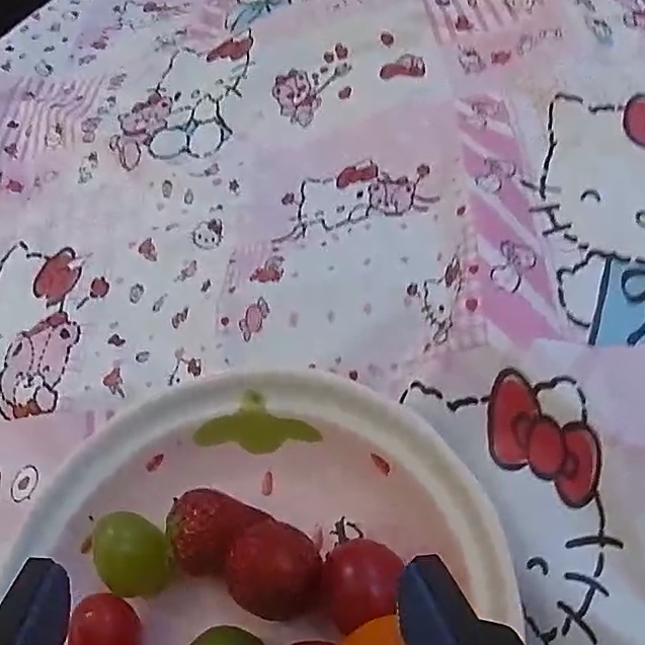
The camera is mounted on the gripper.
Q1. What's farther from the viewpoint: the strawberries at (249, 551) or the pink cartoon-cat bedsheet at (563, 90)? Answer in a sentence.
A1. Looking at the strawberries at (249, 551) and the pink cartoon-cat bedsheet at (563, 90), the one further back is the pink cartoon-cat bedsheet.

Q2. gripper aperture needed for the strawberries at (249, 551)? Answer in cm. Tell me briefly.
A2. Edge to edge, the strawberries at (249, 551) span 3.1 cm.

